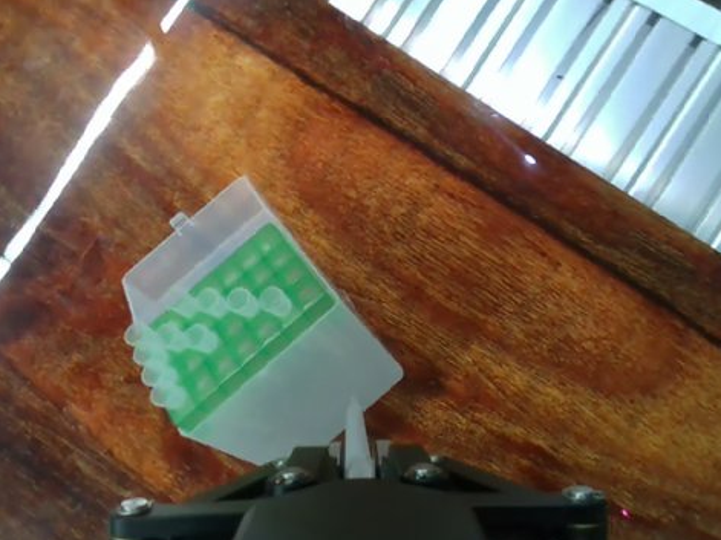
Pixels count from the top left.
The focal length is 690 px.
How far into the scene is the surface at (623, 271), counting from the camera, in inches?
That's 16.4 in.
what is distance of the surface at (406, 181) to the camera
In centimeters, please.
Maybe 42.6 cm.
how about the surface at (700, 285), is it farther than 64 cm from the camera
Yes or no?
No.
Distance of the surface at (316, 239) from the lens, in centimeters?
I'd say 42.5 cm.
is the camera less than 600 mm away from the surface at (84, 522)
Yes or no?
Yes.
